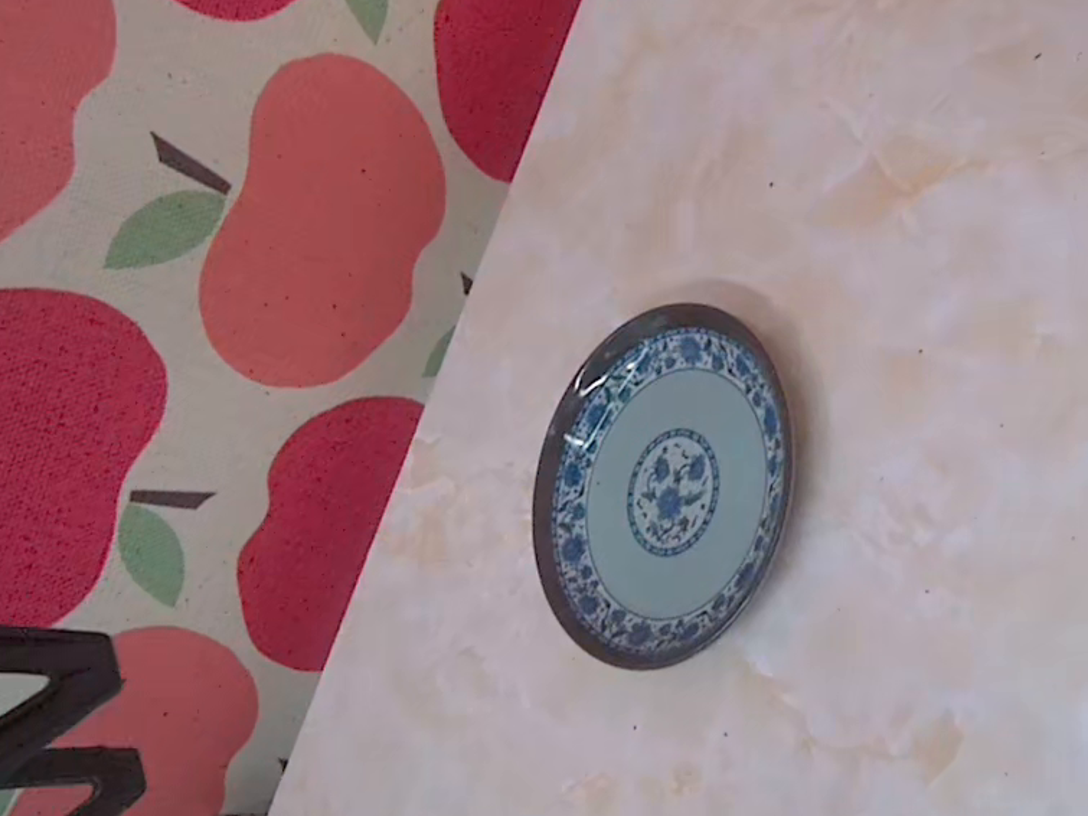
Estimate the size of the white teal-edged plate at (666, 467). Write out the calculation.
True size ≈ 15.2 cm
Edges: (635, 667), (690, 304)
Size in pixels = √((690 − 635)² + (667 − 304)²) = 367 px
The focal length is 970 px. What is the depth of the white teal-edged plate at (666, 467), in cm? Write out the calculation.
Distance = focal length × true size / size in pixels = 970 × 15.2 / 367 = 40.2 cm
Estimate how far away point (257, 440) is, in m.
0.595
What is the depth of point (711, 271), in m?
0.454
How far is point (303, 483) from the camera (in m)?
0.623
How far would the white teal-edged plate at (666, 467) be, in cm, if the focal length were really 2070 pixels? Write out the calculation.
Distance = focal length × true size / size in pixels = 2070 × 15.2 / 367 = 85.7 cm
